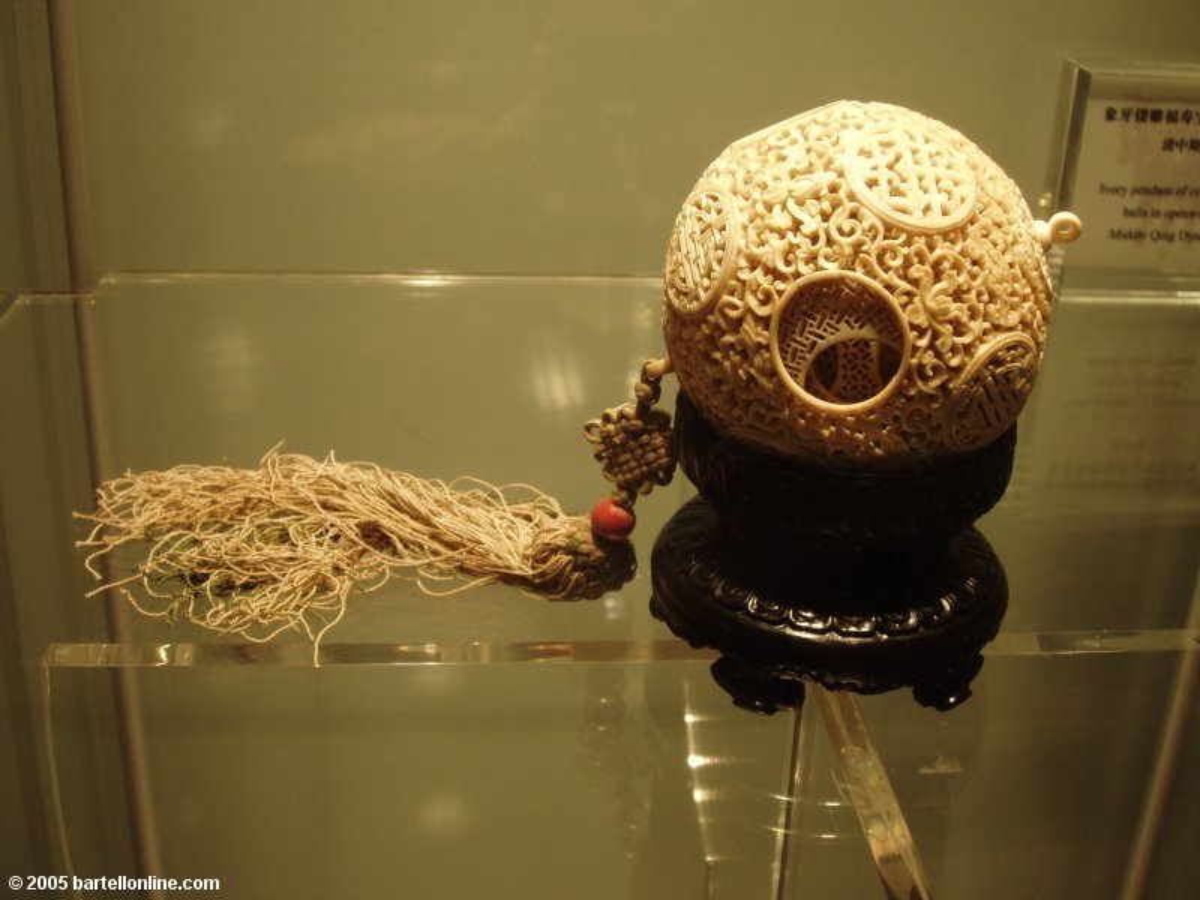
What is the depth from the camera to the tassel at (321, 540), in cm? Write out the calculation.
Opposite edges: (75, 515), (598, 599)
Real size across the view ≈ 12.4 cm
Size in the image = √((598 − 75)² + (599 − 515)²) = 530 px
Focal length ≈ 1350 px
Depth = focal length × real size / size in the image = 1350 × 12.4 / 530 = 31.6 cm
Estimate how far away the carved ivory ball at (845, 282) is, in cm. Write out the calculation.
Opposite edges: (670, 235), (1078, 235)
Real size across the view ≈ 7.3 cm
Size in the image = 1078 − 670 = 408 px
Depth = focal length × real size / size in the image = 1350 × 7.3 / 408 = 24.2 cm
